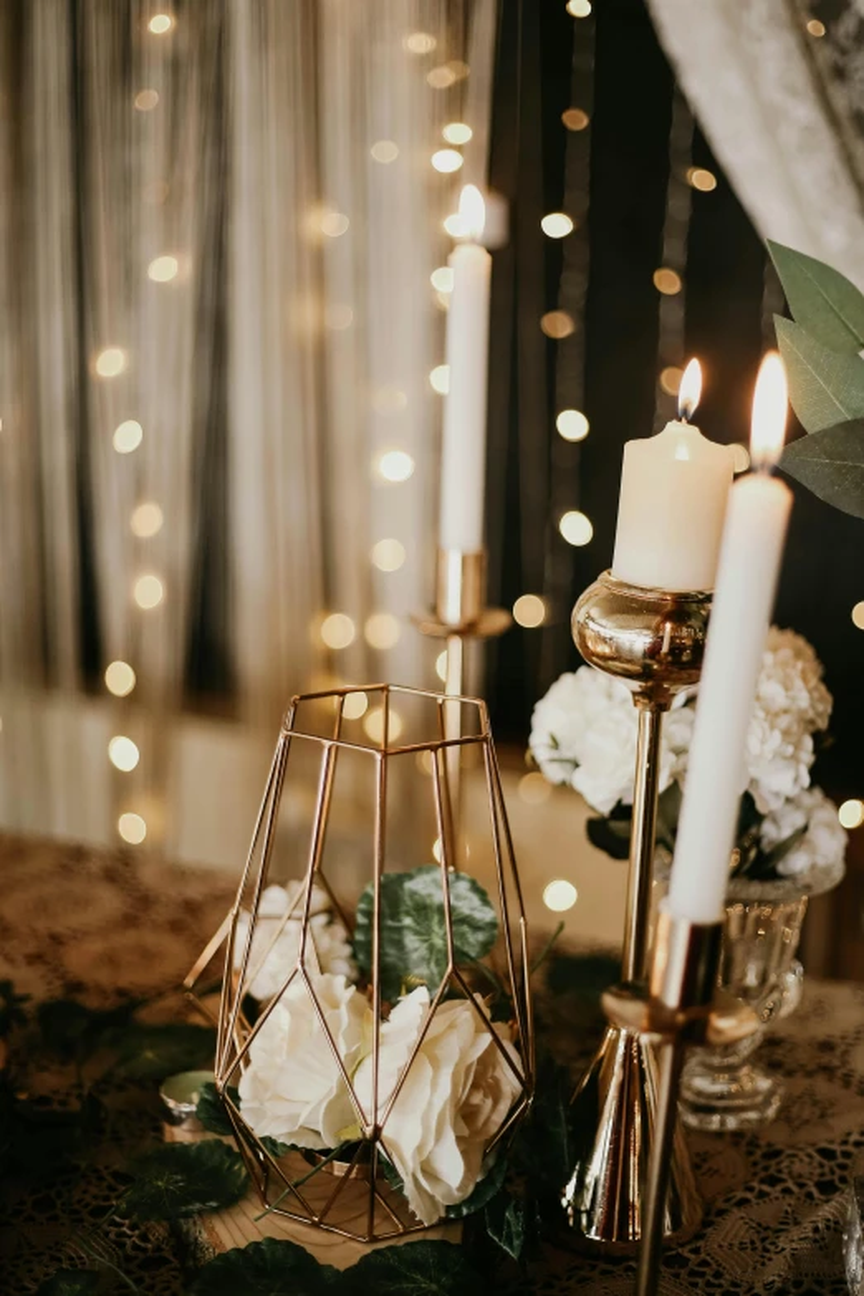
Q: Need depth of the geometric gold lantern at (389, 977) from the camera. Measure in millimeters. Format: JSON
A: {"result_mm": 816}
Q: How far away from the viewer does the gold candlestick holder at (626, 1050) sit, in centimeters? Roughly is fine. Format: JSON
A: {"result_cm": 81}
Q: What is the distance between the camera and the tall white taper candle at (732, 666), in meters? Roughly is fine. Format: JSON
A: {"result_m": 0.63}
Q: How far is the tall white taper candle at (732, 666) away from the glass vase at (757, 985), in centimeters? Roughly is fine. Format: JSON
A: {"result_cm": 33}
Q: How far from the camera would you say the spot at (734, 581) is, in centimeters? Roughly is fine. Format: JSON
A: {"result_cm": 63}
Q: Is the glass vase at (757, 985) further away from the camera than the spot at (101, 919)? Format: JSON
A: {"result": false}
